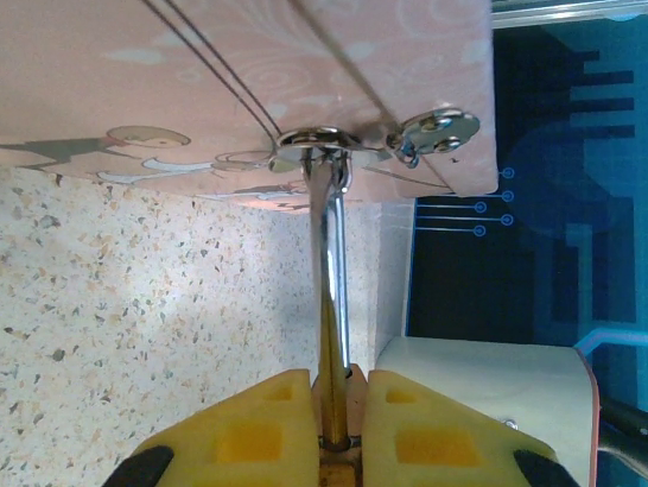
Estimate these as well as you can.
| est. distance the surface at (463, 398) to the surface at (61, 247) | 40 centimetres |
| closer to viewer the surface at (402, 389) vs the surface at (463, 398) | the surface at (402, 389) |
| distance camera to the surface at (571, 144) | 67 centimetres |
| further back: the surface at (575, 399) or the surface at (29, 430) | the surface at (575, 399) |
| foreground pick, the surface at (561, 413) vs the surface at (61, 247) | the surface at (61, 247) |
